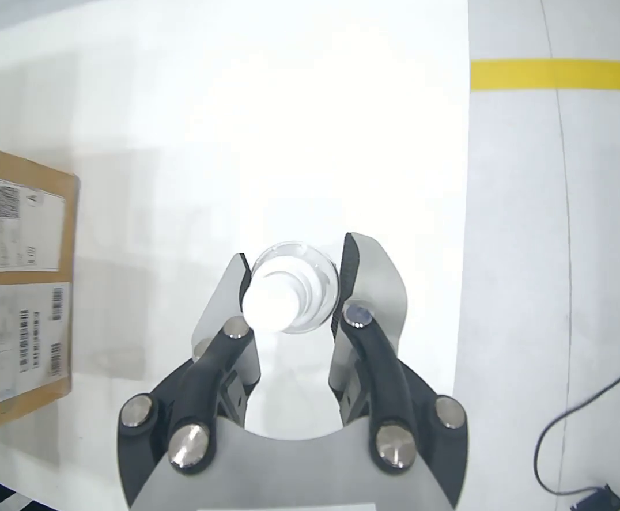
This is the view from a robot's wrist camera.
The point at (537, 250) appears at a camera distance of 0.696 m.
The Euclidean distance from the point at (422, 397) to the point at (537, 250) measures 0.833 m.
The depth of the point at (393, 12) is 0.221 m.
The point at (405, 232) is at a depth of 0.227 m.
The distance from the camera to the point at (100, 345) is 0.277 m.
